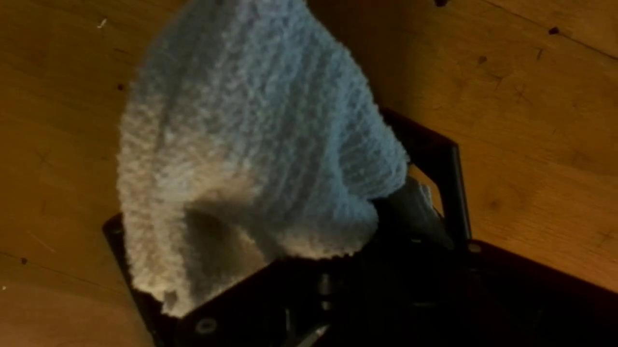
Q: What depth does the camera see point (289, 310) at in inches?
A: Point (289, 310) sits about 4.1in away.
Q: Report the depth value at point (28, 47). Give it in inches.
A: Depth: 9.6in.
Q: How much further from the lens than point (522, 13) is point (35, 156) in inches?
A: Something like 1.5in.
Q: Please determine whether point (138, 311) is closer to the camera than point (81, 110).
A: nope
